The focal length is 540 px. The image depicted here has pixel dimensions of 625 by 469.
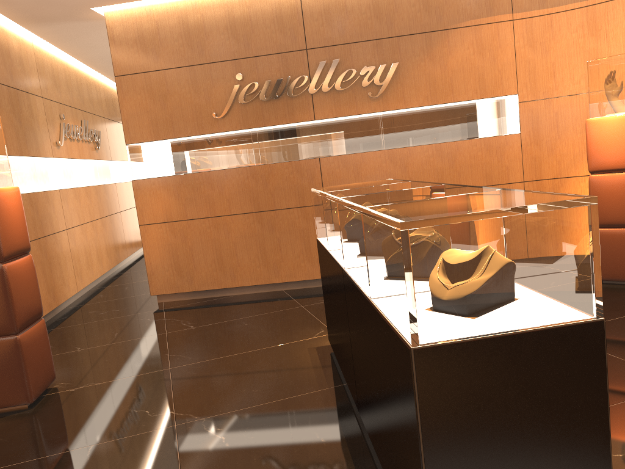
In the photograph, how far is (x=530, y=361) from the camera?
1630mm

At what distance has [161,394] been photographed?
364 cm

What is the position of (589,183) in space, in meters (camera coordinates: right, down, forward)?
(2.49, -0.46, 4.86)

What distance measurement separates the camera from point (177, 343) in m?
4.72

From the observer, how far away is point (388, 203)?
2.14 m

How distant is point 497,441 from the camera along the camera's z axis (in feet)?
5.41

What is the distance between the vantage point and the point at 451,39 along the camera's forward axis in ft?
18.5

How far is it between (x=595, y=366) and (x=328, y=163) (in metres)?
4.48

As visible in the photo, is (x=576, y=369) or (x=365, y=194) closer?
(x=576, y=369)

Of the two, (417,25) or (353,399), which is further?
(417,25)

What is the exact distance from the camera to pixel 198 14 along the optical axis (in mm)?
5803

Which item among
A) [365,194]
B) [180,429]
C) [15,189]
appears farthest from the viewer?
[15,189]

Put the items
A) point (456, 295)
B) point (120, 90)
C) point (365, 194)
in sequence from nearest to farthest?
point (456, 295) → point (365, 194) → point (120, 90)

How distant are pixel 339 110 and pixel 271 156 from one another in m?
0.89

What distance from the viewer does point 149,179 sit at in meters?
6.11

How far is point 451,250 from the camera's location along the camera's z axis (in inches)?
61.7

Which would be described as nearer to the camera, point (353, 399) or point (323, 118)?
point (353, 399)

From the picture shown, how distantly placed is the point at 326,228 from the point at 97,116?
7.05m

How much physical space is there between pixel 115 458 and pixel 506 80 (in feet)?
16.4

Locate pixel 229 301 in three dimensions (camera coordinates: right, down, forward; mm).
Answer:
(-925, 742, 6009)

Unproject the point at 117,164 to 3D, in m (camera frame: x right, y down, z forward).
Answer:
(-3.59, -1.28, 9.95)

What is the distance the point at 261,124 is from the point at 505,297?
4668 millimetres

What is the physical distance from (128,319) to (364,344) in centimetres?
398
